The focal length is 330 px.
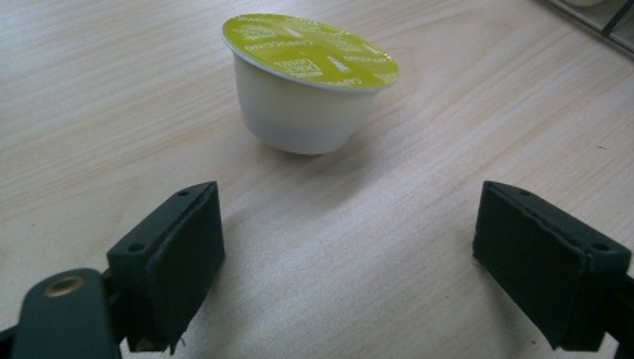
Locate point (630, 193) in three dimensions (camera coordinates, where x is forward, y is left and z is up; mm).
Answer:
(112, -109, -5)

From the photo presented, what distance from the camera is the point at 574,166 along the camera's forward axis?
0.385 ft

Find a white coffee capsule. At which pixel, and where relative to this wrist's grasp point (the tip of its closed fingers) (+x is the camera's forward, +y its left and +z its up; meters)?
[310, 83], offset (-0.034, 0.011, 0.031)

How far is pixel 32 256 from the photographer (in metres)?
0.10

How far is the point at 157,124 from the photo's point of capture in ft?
0.41

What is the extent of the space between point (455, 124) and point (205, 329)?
11.3 cm

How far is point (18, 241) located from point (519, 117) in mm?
184

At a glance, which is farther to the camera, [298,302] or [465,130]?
[465,130]

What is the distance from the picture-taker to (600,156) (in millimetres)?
120

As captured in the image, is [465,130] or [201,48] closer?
[465,130]

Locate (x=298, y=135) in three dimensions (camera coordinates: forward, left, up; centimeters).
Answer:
(9.6, 0.6, 1.3)

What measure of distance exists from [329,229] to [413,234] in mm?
27

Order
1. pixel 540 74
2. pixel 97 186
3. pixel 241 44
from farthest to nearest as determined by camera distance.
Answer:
1. pixel 540 74
2. pixel 97 186
3. pixel 241 44

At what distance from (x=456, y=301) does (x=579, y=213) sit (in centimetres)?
5.5

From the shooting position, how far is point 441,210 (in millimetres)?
109

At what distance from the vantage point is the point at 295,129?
0.311 feet

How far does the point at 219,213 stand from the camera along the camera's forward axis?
8.9 cm

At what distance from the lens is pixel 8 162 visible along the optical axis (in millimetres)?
118
